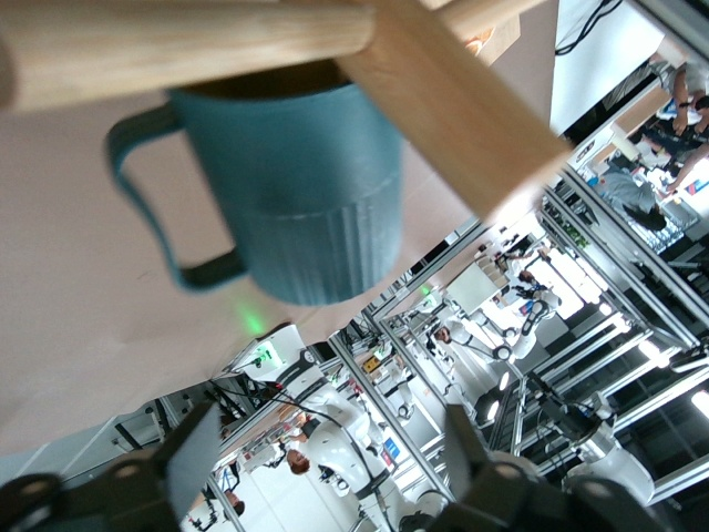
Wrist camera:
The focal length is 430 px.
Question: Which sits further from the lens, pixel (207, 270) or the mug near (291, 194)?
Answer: pixel (207, 270)

